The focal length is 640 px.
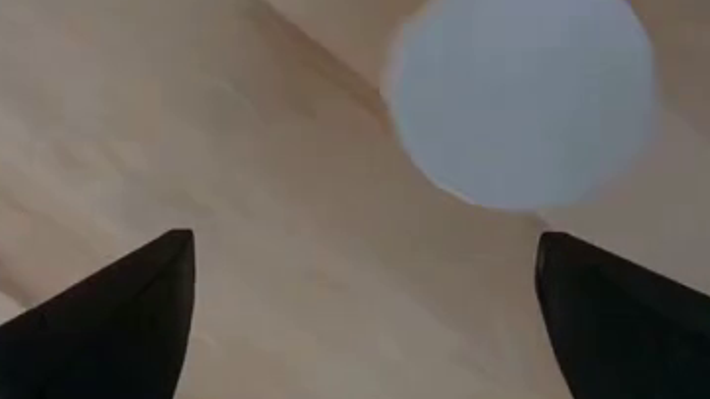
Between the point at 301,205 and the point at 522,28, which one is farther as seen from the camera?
the point at 301,205

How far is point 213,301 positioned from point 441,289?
0.248 ft

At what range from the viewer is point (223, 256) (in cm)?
20.9

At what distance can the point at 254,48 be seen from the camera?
18.4 cm

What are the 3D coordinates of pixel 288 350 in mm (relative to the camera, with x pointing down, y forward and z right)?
(51, 219, -23)

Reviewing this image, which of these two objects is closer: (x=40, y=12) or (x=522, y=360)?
(x=40, y=12)

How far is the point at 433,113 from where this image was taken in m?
0.12

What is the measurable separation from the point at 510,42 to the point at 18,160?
16.5 cm

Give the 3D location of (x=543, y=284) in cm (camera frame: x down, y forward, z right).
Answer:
(1.4, 11.0, 3.1)

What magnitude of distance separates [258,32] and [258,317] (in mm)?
95

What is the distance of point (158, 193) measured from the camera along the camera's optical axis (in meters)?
0.20

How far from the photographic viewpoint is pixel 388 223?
20.0 cm

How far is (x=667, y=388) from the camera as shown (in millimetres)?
78

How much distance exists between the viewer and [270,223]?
0.20 meters

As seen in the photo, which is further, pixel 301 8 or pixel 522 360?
pixel 522 360

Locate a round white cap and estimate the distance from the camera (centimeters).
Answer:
(520, 85), 11.5 centimeters

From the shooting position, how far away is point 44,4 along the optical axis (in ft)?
0.60
